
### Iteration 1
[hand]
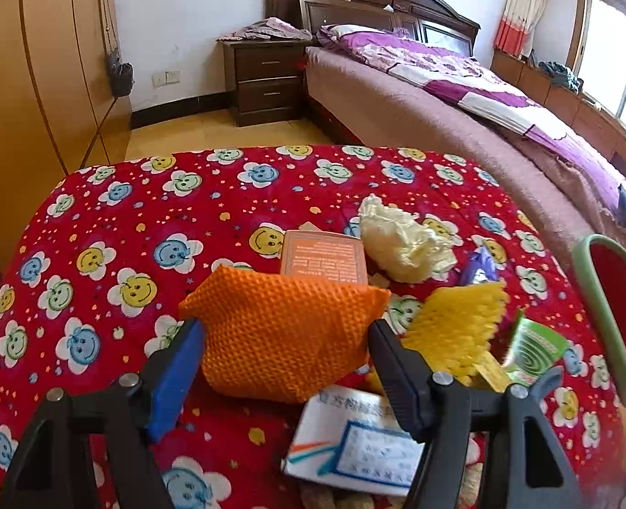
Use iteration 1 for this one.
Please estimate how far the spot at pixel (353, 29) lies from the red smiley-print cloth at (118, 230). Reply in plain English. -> Estimated: 163.6 centimetres.
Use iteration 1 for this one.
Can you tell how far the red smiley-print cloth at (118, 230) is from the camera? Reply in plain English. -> Approximately 19.6 centimetres.

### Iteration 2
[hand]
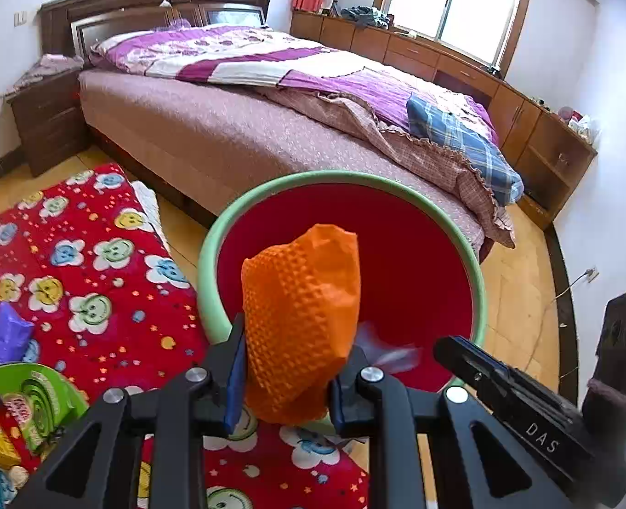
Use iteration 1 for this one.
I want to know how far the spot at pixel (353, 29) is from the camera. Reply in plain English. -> Roughly 119.5 centimetres.

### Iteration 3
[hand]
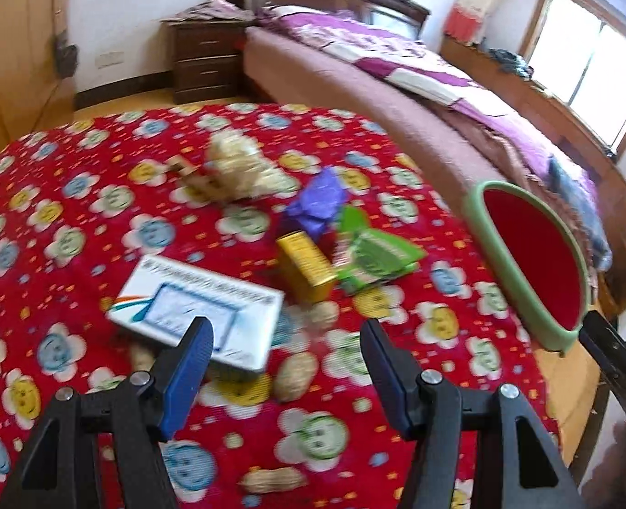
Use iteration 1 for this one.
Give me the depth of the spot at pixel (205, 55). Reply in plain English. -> 131.8 centimetres from the camera.
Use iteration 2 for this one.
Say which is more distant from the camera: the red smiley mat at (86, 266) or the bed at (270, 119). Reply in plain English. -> That's the bed.
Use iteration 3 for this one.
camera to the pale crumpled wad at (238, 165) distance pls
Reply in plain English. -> The pale crumpled wad at (238, 165) sits about 19.3 centimetres away.
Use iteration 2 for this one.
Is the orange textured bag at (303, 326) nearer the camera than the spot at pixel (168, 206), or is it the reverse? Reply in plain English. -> I'd say the orange textured bag at (303, 326).
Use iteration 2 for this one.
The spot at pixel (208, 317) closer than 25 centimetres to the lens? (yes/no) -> Yes.
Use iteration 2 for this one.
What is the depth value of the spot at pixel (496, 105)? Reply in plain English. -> Roughly 189.6 centimetres.
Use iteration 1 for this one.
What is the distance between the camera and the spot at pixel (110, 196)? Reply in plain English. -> The depth is 22.2 centimetres.
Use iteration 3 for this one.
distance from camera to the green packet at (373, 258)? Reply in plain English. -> About 20.3 centimetres.
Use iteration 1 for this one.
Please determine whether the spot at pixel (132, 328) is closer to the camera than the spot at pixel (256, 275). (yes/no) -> No.
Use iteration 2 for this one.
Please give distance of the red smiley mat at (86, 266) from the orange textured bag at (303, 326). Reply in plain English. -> It's about 20.2 centimetres.
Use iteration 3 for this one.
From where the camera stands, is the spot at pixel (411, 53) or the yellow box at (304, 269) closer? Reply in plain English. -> The yellow box at (304, 269), it seems.
